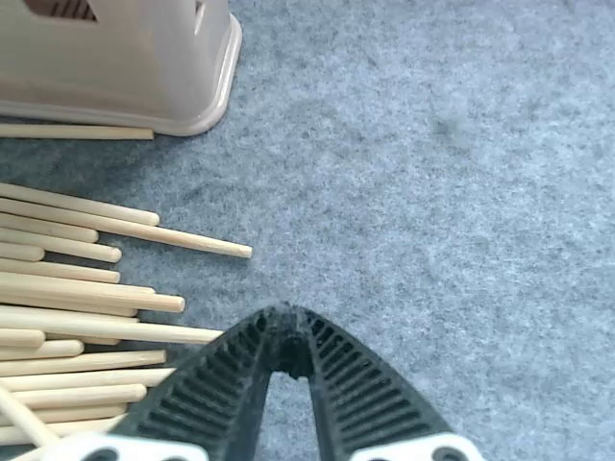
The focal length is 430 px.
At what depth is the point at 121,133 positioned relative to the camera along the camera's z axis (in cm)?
18.2

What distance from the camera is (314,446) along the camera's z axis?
14.4cm

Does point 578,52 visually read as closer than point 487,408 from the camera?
No

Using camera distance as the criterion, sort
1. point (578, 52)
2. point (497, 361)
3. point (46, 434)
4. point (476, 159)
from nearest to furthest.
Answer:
1. point (46, 434)
2. point (497, 361)
3. point (476, 159)
4. point (578, 52)

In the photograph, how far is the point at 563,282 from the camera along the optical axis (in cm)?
16.8

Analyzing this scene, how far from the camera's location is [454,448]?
0.240 feet

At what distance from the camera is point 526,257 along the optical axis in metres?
0.17

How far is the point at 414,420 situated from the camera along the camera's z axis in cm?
8.3

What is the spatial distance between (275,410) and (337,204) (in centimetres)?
8.1

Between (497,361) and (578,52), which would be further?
(578,52)

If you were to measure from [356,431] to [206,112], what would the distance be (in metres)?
0.14

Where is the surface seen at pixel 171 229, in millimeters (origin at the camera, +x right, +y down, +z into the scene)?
(-58, -1, 170)

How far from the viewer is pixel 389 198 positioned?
17.9 centimetres

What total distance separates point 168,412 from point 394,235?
0.11 metres

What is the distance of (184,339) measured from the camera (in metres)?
0.15

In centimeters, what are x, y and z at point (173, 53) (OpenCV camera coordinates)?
(-5.0, -6.1, 15.0)

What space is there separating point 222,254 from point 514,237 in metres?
0.12

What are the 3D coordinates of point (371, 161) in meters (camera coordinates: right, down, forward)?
(0.022, -0.030, 0.185)

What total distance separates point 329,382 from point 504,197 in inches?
4.86

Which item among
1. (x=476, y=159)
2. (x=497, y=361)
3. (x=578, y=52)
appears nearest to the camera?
(x=497, y=361)

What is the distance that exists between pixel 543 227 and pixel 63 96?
0.20 m

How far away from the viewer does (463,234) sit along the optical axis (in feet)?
0.57
